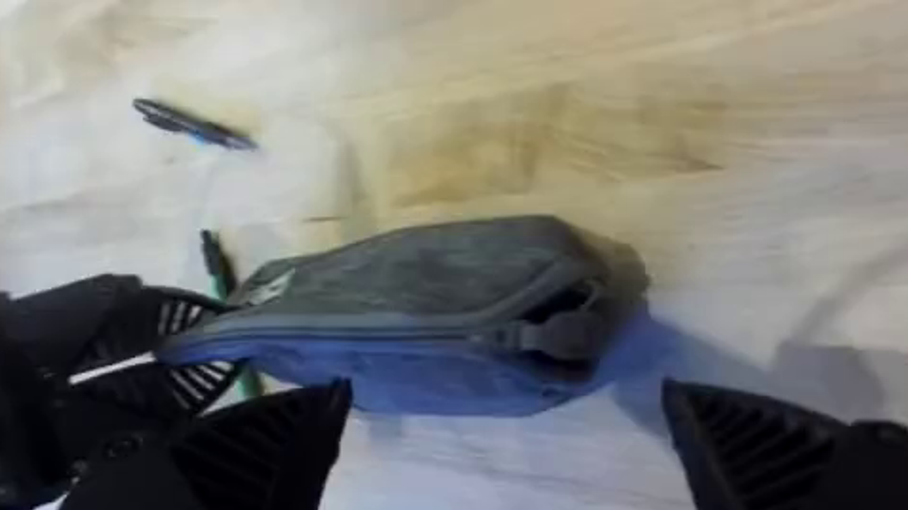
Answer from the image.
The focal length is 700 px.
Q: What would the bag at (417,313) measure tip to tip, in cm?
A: 18.9cm, roughly.
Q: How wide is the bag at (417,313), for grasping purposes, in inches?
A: 3.2in
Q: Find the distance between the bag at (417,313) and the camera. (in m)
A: 0.256m, roughly.
